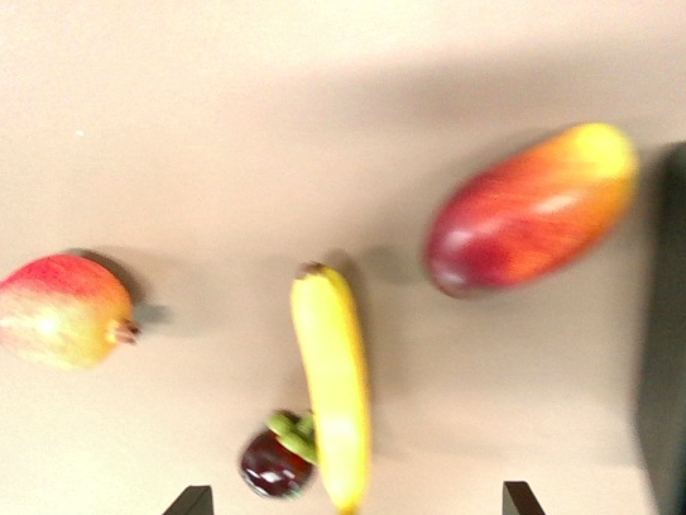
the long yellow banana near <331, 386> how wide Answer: 4.4 centimeters
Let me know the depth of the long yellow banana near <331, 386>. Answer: 33.7 centimeters
